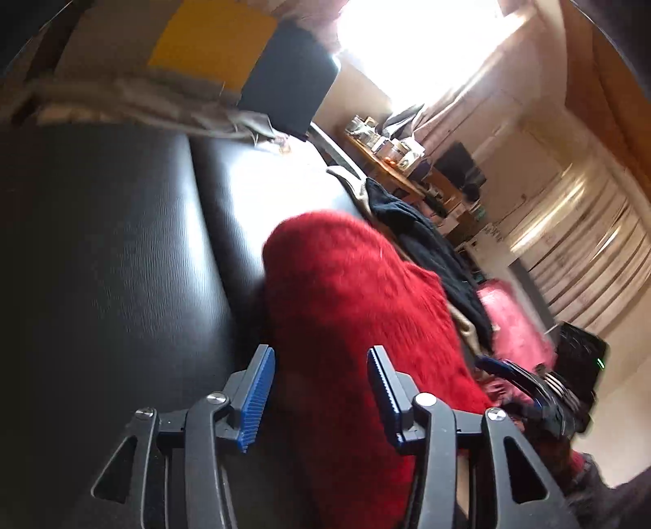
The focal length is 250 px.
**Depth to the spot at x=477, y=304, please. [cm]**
It's about 55.1 centimeters away.

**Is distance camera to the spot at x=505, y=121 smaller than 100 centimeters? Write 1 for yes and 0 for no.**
0

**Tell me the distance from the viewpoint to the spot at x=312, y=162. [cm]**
Somewhere near 83.5 centimeters.

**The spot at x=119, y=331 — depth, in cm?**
It's roughly 12.5 centimeters from the lens.

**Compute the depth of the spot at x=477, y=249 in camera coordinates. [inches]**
99.2 inches.

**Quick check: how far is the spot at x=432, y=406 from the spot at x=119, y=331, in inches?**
They're about 7.1 inches apart.

